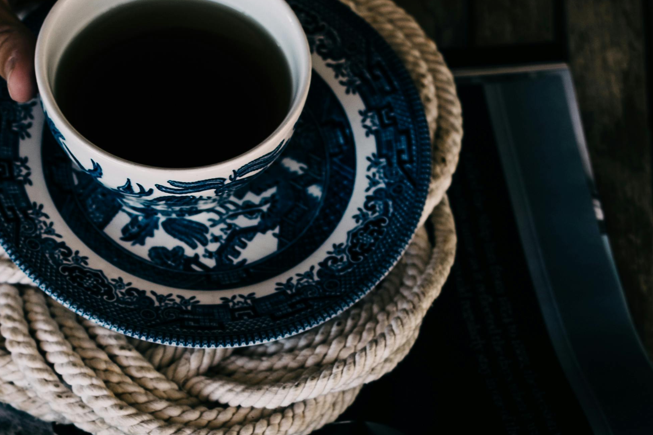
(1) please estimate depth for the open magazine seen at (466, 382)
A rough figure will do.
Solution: Estimated at 41 centimetres.
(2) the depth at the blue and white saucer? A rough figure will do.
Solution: It's roughly 35 centimetres from the lens.
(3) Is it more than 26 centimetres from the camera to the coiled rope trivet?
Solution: Yes.
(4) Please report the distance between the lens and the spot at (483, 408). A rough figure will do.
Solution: It's about 40 centimetres away.
